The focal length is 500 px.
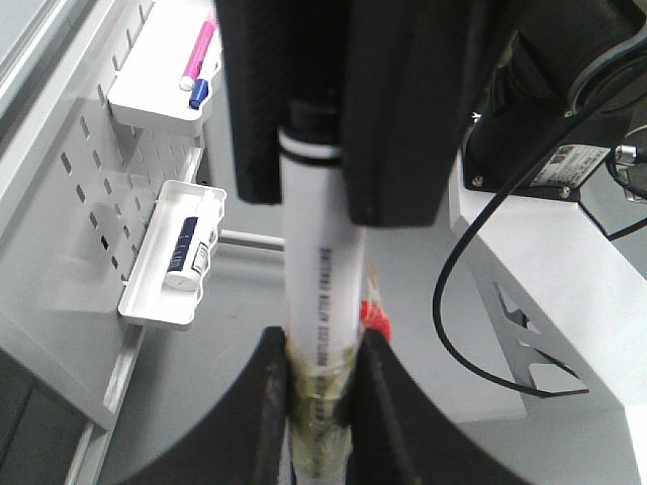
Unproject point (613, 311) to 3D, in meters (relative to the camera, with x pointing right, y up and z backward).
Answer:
(0.232, -0.071, -0.403)

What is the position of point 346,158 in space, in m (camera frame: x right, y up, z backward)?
(0.003, 0.010, -0.074)

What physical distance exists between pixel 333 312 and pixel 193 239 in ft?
1.845

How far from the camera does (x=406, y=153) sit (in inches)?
2.85

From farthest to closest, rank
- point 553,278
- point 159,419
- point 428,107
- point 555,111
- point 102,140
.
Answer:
point 159,419 → point 102,140 → point 553,278 → point 555,111 → point 428,107

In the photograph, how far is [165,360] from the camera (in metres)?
1.067

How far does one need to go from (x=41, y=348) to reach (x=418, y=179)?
0.403m

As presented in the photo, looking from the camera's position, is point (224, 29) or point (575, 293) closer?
point (224, 29)

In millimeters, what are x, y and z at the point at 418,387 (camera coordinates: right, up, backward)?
(16, -29, -88)

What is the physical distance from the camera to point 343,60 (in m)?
0.075

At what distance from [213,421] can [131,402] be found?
1.059 m

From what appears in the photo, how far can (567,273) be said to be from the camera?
0.397m

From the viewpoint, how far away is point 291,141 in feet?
0.245

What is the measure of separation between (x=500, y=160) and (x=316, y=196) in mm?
333

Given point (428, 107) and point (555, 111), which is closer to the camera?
point (428, 107)

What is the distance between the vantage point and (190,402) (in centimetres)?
102.6

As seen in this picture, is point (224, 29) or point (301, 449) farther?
point (301, 449)

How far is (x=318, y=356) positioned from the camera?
9.5 centimetres

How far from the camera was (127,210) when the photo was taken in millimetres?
566

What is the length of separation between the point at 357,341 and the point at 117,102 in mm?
435

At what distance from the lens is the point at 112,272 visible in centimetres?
54.6

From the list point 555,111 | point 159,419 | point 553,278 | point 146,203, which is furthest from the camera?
point 159,419

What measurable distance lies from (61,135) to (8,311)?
0.136 meters
